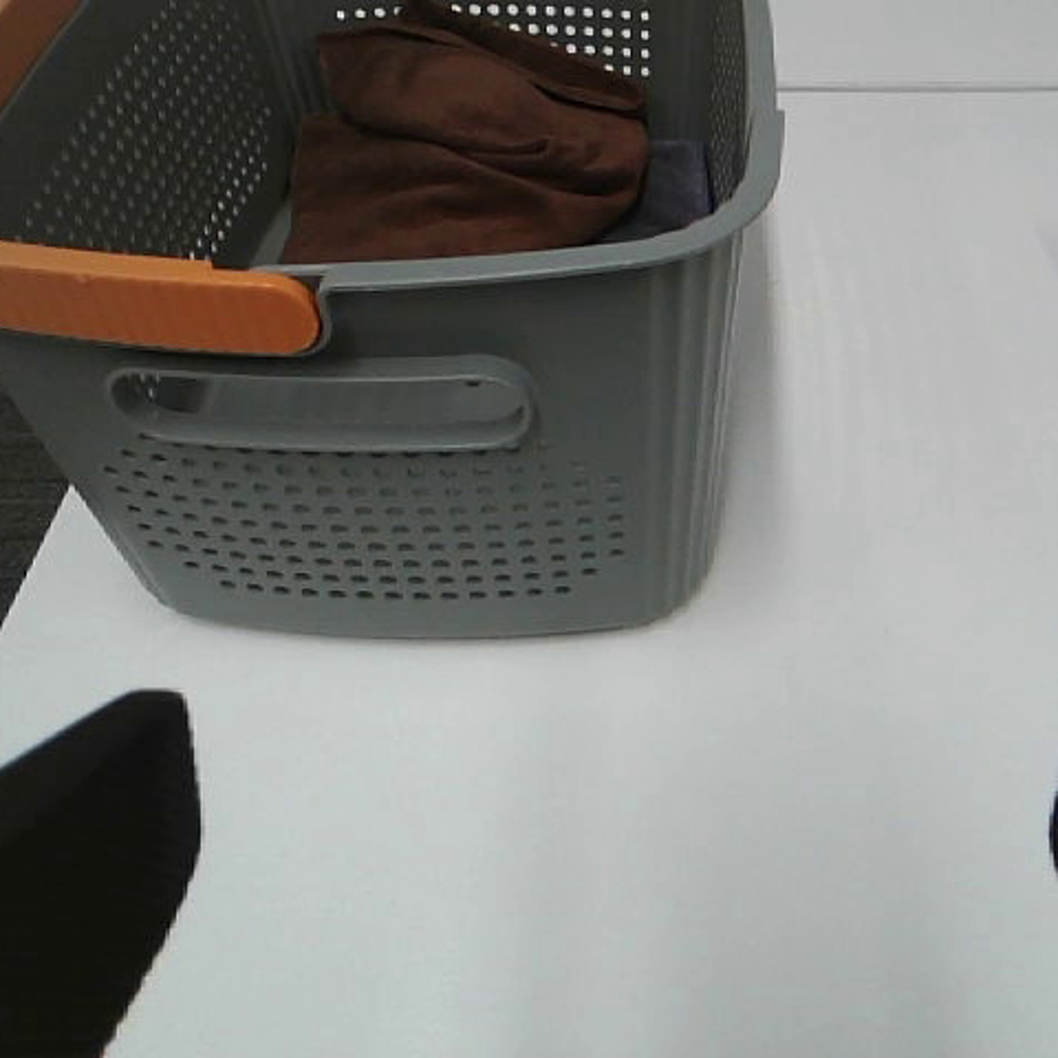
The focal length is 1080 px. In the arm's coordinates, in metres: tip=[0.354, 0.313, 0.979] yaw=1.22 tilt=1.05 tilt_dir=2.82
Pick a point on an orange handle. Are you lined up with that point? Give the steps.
Orange handle: pixel (117, 298)
Where the gripper would land if it went straight down: below the picture
Gap right in the picture ≈ -0.129 m
Gap up in the picture ≈ 0.155 m
Picture right, in the arm's axes = (cos(yaw), sin(yaw)) = (cos(1.22), sin(1.22)) = (0.344, 0.939)
Picture up, in the arm's axes = (-sin(yaw), cos(yaw)) = (-0.939, 0.344)
Move = gap right · picture right + gap up · picture up = -0.129 · (0.344, 0.939) + 0.155 · (-0.939, 0.344) = (-0.190, -0.068) m
New position = tip + move = (0.354, 0.313) + (-0.190, -0.068) = (0.164, 0.245) m
Length of the move = √((-0.190)² + (-0.068)²) = 0.202 m
Lined up (within 0.02 m)? 0.202 ≥ 0.02, so no
